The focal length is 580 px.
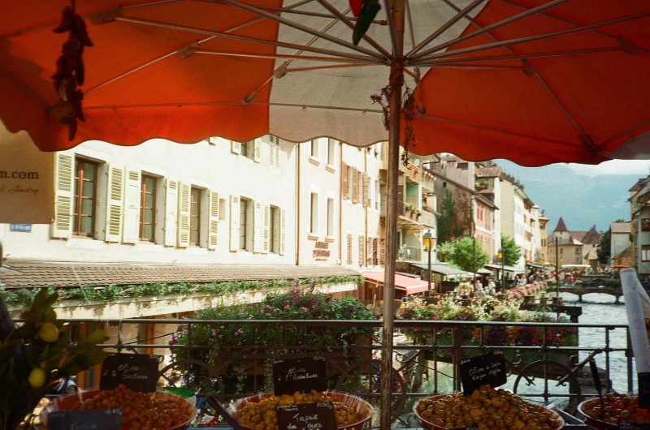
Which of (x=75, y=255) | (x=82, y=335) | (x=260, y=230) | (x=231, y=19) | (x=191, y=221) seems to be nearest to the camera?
(x=82, y=335)

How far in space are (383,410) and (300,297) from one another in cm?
515

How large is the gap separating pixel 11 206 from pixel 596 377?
336 cm

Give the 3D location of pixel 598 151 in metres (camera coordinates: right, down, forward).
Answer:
(1.76, -0.41, 3.74)

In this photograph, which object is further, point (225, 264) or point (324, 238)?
point (324, 238)

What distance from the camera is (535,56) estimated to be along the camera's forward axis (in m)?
2.75

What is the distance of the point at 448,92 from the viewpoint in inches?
146

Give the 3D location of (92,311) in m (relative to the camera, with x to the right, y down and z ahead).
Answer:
(-4.04, 1.68, 10.07)

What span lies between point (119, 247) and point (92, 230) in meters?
0.69

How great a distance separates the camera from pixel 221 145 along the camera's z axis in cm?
1625

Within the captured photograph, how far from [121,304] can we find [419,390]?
9.34 metres

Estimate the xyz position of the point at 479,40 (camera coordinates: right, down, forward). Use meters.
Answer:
(0.87, -0.98, 3.25)

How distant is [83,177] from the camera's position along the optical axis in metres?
11.6

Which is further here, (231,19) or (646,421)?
(231,19)

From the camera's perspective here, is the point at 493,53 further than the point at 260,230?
No

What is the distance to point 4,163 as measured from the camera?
3646mm

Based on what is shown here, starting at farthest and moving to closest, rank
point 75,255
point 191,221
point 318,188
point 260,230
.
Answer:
point 318,188
point 260,230
point 191,221
point 75,255

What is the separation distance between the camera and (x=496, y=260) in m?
71.0

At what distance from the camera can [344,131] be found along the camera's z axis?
13.3 feet

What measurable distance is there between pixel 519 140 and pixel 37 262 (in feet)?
28.7

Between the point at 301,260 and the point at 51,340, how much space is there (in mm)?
19838

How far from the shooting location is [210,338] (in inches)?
272

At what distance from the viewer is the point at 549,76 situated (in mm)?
3334
